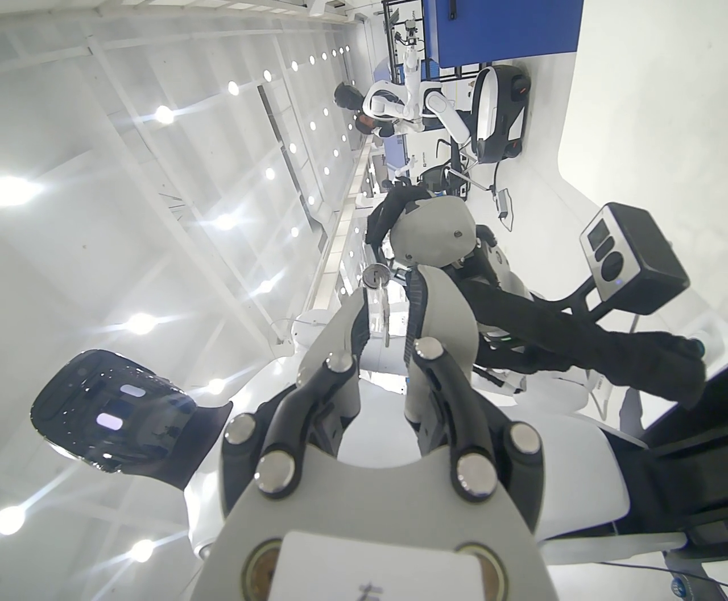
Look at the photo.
Of the spot at <528, 89> and the spot at <180, 415>, the one with the larger depth is the spot at <528, 89>.
From where the picture was taken, the spot at <447, 231> is about 20 cm away.
Measured from the camera, the spot at <244, 79> is 445 cm away.
Seen from the camera, of the spot at <506, 106> and the spot at <249, 158> the further one is the spot at <249, 158>.
Seen from the camera, the spot at <603, 478> lies at a depth of 35 cm.
The vector from the spot at <249, 158> to the spot at <603, 478> has a length of 542 cm.
